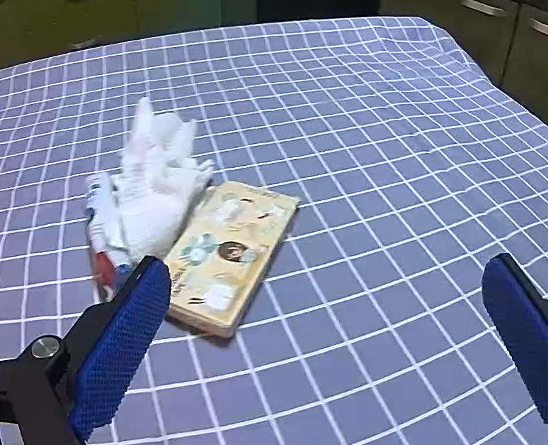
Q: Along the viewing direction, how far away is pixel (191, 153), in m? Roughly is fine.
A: 0.33 meters
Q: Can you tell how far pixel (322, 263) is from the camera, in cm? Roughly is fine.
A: 25 centimeters
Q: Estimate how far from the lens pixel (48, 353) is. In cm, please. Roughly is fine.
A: 7 centimeters
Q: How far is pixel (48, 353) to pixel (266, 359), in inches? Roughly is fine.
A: 6 inches
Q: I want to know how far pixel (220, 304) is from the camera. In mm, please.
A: 214 millimeters
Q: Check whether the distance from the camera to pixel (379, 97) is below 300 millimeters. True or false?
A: false
